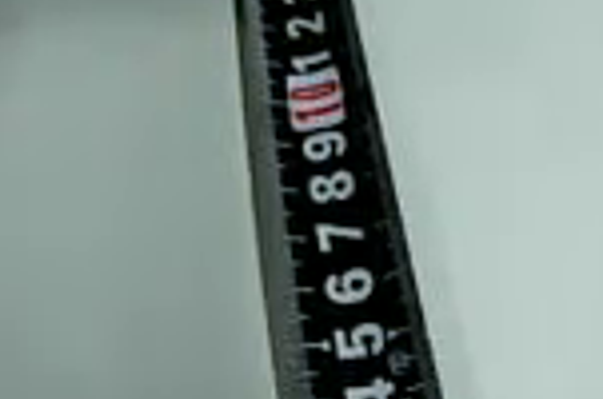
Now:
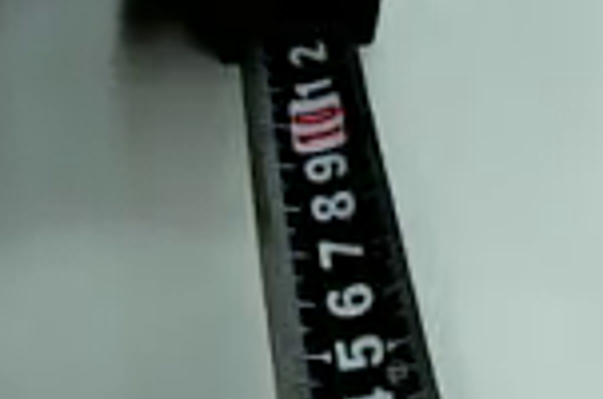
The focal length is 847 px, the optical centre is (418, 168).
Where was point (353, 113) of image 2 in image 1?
out of view
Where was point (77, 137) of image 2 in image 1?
out of view
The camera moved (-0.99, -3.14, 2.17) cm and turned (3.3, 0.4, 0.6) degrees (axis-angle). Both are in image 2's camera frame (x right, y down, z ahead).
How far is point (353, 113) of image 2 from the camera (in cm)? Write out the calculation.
Same point in image 1: out of view, so can't triangulate
Depth by eye ~ 16.4 cm
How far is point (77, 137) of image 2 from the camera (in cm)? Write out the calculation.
Same point in image 1: out of view, so can't triangulate
Depth by eye ~ 17.9 cm
